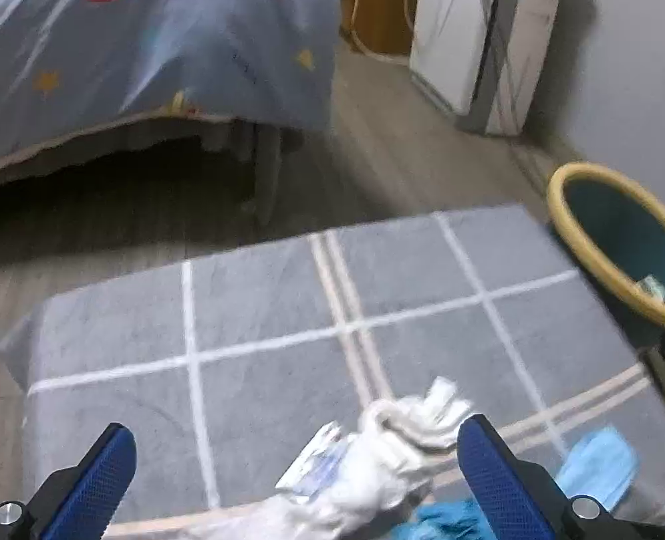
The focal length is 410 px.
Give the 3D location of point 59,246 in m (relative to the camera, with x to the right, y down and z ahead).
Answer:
(-0.517, -0.058, 0.662)

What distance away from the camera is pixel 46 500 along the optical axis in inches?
2.34

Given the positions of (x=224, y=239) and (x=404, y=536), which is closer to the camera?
(x=404, y=536)

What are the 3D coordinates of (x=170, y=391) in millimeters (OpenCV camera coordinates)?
(-114, 85, 265)

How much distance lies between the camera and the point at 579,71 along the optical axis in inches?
34.07

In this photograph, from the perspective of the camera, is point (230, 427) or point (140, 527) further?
point (230, 427)

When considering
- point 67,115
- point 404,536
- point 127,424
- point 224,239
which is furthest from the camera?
point 224,239

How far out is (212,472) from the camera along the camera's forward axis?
0.758 ft

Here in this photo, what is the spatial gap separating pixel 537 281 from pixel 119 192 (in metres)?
0.783

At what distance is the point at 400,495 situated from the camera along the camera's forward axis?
210 millimetres

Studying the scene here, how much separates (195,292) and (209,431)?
122mm

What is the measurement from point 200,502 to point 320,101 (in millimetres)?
588

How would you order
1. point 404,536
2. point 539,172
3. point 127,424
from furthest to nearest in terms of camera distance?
1. point 539,172
2. point 127,424
3. point 404,536

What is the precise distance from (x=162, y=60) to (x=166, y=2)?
9.5 centimetres

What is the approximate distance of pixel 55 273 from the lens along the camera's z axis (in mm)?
617

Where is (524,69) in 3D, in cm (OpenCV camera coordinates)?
(52.3, -55.0, 93.2)

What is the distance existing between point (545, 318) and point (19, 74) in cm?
77.8

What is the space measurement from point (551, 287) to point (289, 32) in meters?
0.489

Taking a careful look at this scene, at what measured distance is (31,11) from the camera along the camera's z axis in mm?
410

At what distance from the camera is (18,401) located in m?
0.449

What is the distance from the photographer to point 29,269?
617 millimetres

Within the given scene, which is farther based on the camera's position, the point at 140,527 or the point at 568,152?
the point at 568,152

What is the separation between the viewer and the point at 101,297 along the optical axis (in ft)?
1.027
